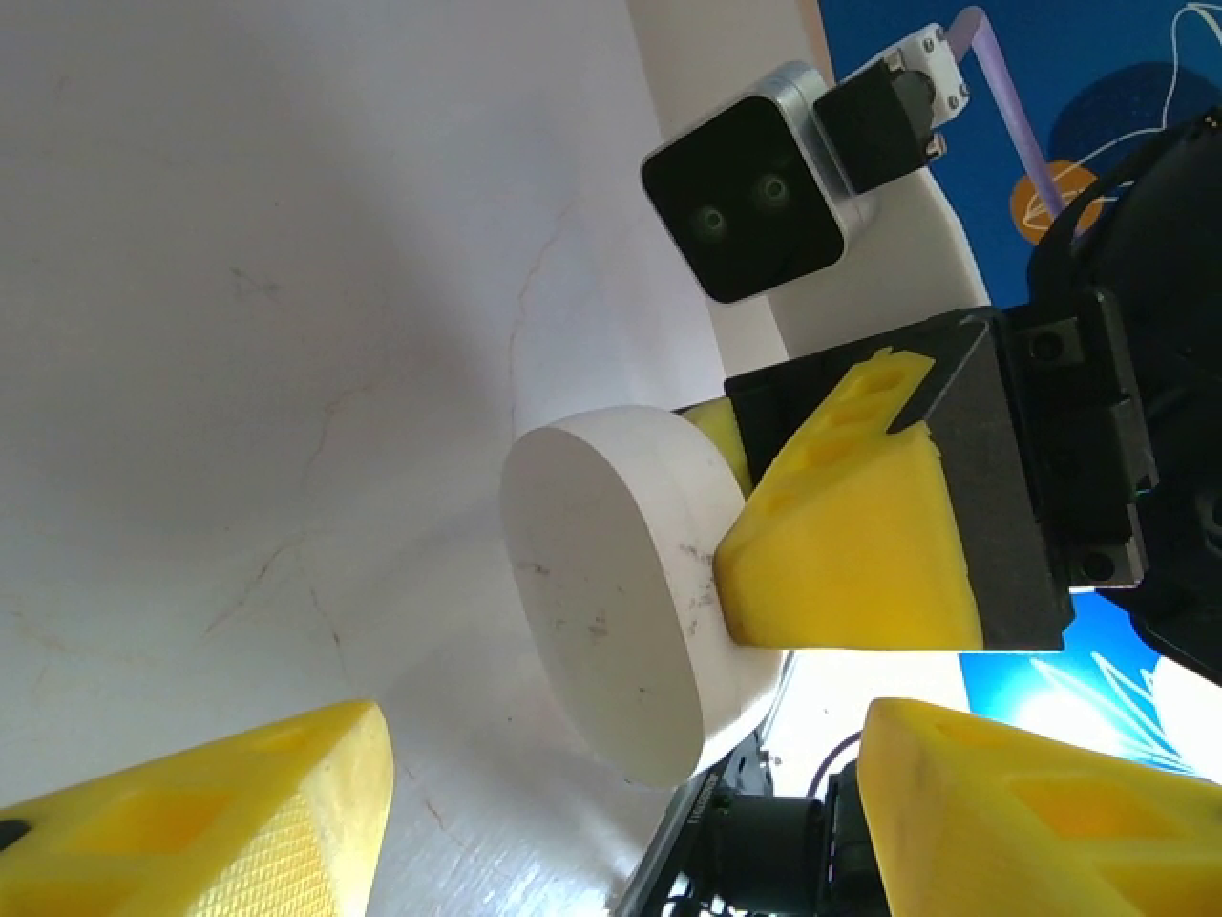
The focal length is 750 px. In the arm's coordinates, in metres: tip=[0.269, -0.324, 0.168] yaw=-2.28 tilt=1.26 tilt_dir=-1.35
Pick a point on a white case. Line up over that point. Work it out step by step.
White case: at (611, 593)
Spot straight below the gripper: (11, 762)
Error right in the image ≈ 0.006 m
Error up in the image ≈ 0.020 m
Image right, in the arm's axes = (cos(yaw), sin(yaw)) = (cos(-2.28), sin(-2.28)) = (-0.651, -0.759)
Image up, in the arm's axes = (-sin(yaw), cos(yaw)) = (0.759, -0.651)
Move = error right × image right + error up × image up = 0.006 × (-0.651, -0.759) + 0.020 × (0.759, -0.651) = (0.011, -0.018) m
Goal = tip + move = (0.269, -0.324) + (0.011, -0.018) = (0.280, -0.342) m
Distance to move = √(0.011² + (-0.018)²) = 0.021 m
Lined up before the move (within 0.02 m)? 0.021 ≥ 0.02, so no
